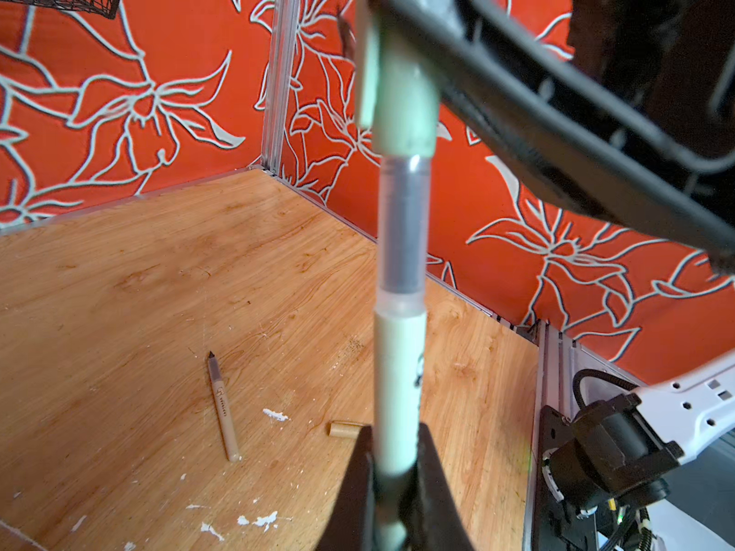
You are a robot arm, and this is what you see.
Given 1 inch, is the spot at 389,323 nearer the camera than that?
No
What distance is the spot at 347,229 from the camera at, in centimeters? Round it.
Around 67 centimeters.
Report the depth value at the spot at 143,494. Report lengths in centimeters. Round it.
I'd say 28 centimeters.
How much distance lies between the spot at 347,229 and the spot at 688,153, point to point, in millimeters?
Best guess: 632 millimeters.
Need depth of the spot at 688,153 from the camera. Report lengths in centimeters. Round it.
Estimated at 5 centimeters.
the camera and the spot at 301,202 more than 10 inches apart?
Yes
